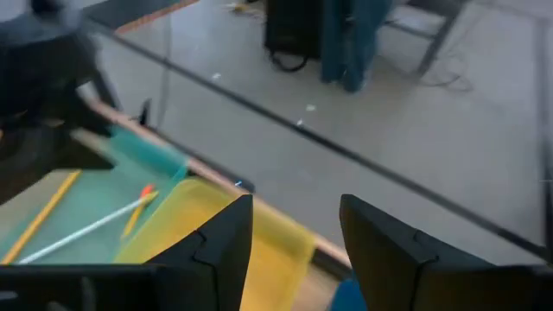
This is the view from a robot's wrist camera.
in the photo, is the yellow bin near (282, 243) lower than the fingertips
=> yes
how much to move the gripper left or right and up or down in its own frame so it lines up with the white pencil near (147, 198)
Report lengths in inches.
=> 8.0 inches left / 5.9 inches down
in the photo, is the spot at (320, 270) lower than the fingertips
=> yes
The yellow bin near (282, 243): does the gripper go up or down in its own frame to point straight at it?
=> down
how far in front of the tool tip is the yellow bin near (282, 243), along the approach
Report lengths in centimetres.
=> 22.1 centimetres
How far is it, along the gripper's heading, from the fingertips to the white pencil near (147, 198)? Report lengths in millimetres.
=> 271 millimetres
